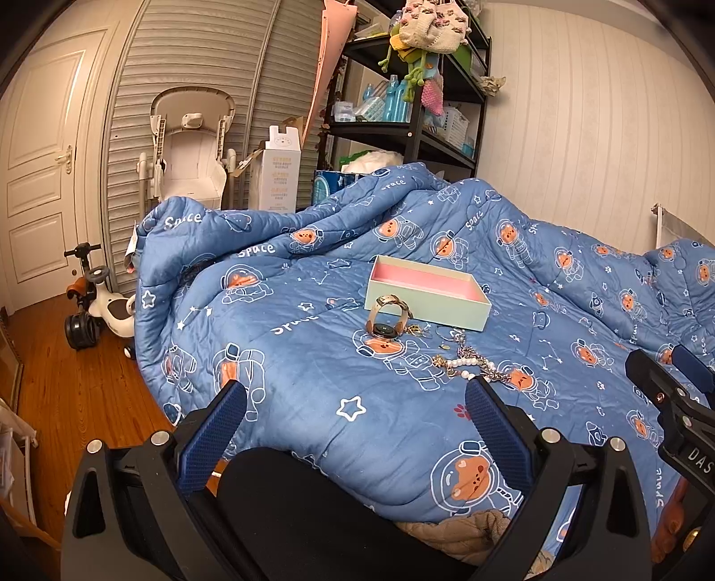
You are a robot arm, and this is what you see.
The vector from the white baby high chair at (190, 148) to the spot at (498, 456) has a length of 162.3 cm.
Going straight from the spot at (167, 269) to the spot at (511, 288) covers 72.3 cm.
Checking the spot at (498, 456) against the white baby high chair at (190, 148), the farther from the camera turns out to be the white baby high chair at (190, 148).
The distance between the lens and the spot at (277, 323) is 33.4 cm.
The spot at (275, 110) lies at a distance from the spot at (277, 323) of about 172.3 cm.
